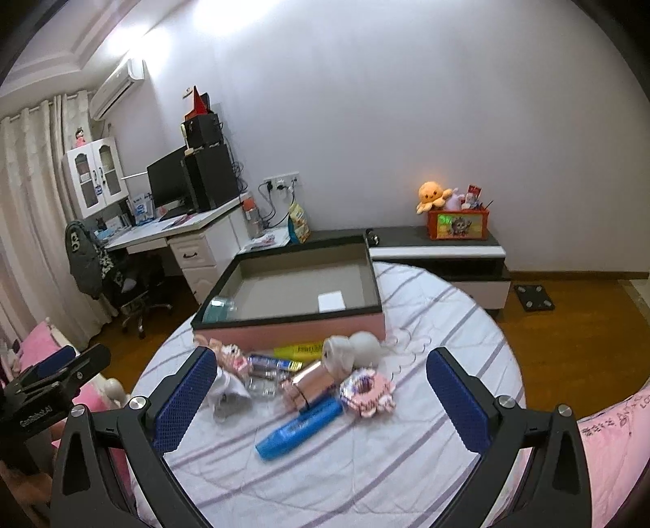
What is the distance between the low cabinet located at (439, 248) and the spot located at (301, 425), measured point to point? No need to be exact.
1114 mm.

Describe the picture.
An open gripper faces a round table covered with a white striped cloth, holding a large open box and a pile of small items, in a room with a desk, an office chair and a low cabinet.

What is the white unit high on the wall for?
It is an air conditioner, used to cool the room.

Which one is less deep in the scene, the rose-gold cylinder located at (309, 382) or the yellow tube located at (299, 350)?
The rose-gold cylinder.

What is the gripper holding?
Nothing; its jaws are open and empty.

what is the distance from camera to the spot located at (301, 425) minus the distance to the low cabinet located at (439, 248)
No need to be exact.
-892 mm.

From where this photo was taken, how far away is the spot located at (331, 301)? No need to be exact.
374 mm.

